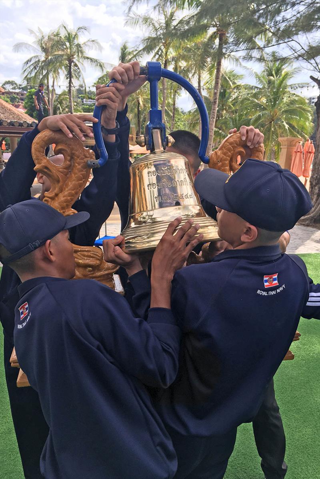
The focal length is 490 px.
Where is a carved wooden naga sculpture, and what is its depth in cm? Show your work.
Pixel: (64, 202)
Edges: (29, 384), (64, 133)
Apparent size = √((64 - 29)² + (384 - 133)²) = 253 px
Physical size ≈ 72.6 cm
Depth = focal length · physical size / apparent size = 490 · 72.6 / 253 = 140.6 cm
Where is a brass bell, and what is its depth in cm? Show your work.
Pixel: (162, 198)
Edges: (153, 248), (159, 129)
Apparent size = √((159 - 153)² + (248 - 129)²) = 119 px
Physical size ≈ 33.4 cm
Depth = focal length · physical size / apparent size = 490 · 33.4 / 119 = 137.5 cm
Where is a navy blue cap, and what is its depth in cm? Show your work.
Pixel: (257, 194)
Edges: (195, 180), (311, 206)
Apparent size = √((311 - 195)² + (206 - 180)²) = 119 px
Physical size ≈ 28.7 cm
Depth = focal length · physical size / apparent size = 490 · 28.7 / 119 = 118.2 cm
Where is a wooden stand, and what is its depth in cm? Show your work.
Pixel: (21, 373)
Edges: (12, 350), (25, 387)
Apparent size = √((25 - 12)² + (387 - 350)²) = 39 px
Physical size ≈ 10.6 cm
Depth = focal length · physical size / apparent size = 490 · 10.6 / 39 = 133.2 cm
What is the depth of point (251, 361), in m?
1.18
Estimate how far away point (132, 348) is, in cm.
106.0
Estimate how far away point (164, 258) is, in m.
1.17
